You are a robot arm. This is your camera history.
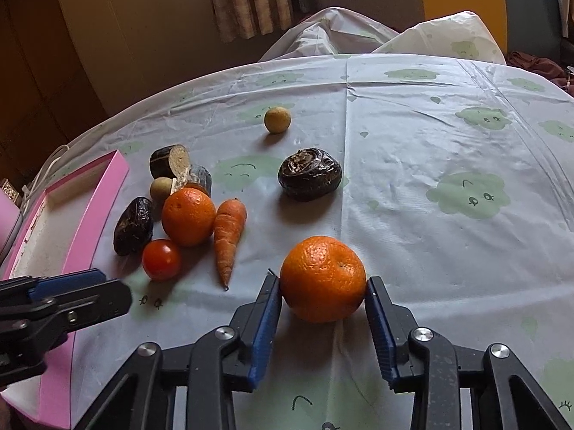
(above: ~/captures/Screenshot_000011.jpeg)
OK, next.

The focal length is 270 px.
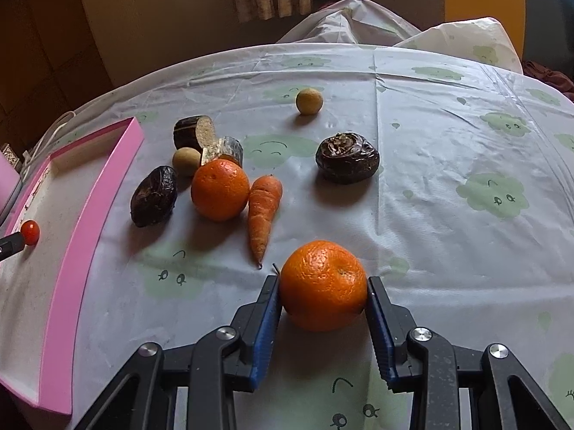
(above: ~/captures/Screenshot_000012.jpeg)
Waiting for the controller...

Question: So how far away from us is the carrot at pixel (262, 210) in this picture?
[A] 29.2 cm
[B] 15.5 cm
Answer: B

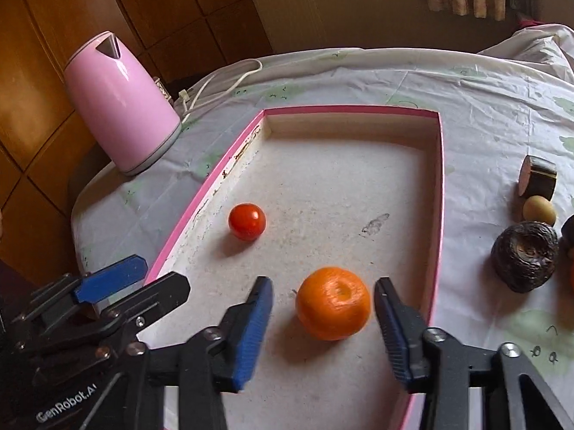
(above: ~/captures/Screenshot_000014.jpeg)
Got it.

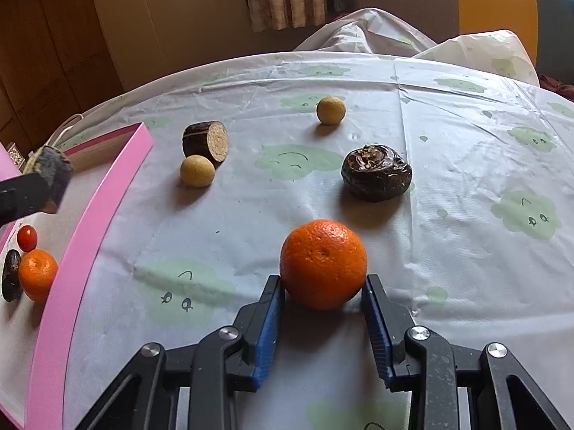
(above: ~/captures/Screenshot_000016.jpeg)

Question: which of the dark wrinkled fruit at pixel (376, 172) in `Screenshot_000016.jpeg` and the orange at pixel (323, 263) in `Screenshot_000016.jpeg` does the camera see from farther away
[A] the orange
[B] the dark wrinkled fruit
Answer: B

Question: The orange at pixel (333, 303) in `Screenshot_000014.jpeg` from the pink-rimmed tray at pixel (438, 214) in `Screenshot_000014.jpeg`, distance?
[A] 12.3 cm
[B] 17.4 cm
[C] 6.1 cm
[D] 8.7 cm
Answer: D

